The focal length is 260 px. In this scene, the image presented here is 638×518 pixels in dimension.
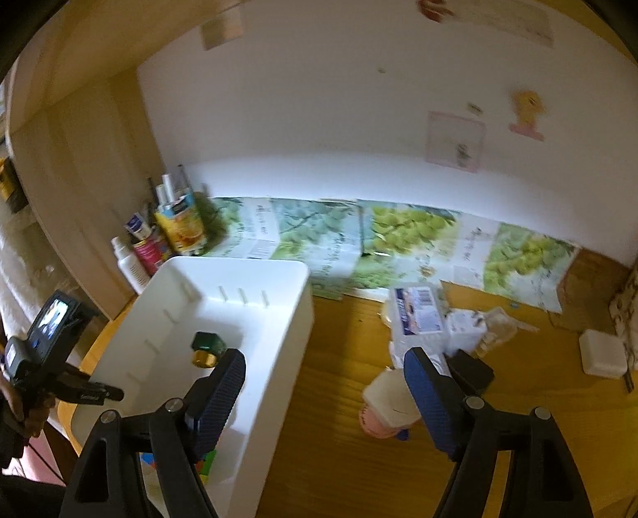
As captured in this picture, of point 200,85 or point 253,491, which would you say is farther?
point 200,85

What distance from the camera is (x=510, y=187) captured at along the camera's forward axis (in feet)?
0.919

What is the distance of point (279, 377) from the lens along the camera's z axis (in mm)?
231

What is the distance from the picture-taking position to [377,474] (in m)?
0.193

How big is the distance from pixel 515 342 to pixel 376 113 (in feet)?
1.257

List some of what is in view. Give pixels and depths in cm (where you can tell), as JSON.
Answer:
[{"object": "blue label", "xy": [417, 314], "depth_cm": 28.2}, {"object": "bin", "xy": [280, 322]}, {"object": "small white box", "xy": [603, 353]}]

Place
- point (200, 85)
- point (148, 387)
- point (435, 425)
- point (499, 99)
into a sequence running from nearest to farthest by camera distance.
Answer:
point (435, 425)
point (499, 99)
point (148, 387)
point (200, 85)

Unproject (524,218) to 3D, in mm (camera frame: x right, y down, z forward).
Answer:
(311, -72, 294)

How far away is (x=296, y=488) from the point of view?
0.189m

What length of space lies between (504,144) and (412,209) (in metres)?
0.179

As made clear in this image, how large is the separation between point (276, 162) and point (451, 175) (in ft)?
0.919

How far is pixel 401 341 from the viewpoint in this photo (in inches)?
10.39

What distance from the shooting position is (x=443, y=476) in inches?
6.80

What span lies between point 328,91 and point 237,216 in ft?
1.078

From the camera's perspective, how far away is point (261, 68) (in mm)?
308

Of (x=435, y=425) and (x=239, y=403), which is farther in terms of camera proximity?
(x=239, y=403)

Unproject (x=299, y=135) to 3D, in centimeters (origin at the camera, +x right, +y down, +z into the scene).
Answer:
(-3.2, -19.5, 36.7)

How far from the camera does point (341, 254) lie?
0.472 m
